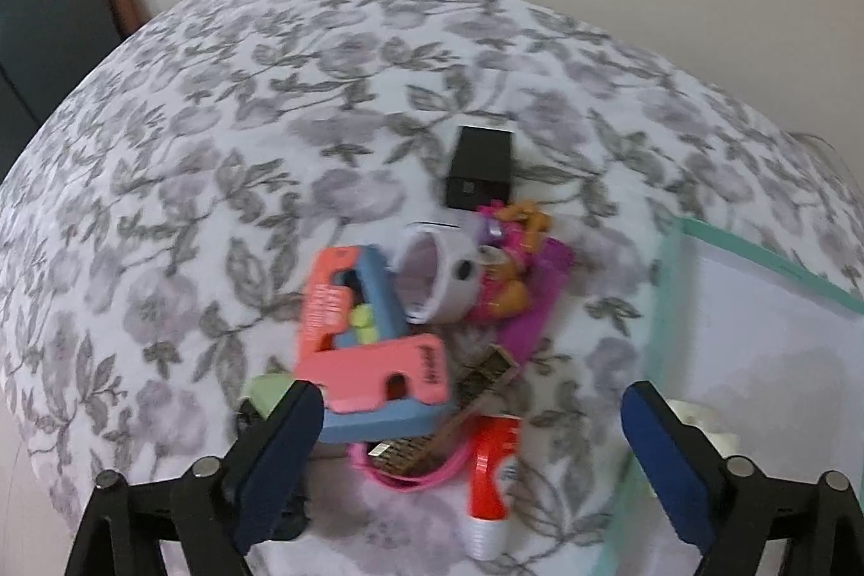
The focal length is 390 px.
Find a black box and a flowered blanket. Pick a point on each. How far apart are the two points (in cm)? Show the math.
Black box: at (483, 156), depth ≈ 23.8 cm
Flowered blanket: at (284, 115), depth ≈ 28.6 cm
Difference in the image plane ≈ 17.5 cm
Depth difference = 28.6 − 23.8 = 4.8 cm
Distance = √(difference in the image plane² + depth difference²) = √(17.5² + 4.8²) = 18.1 cm
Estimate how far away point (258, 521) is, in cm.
6.4
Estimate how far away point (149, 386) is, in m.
0.187
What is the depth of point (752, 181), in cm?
28.3
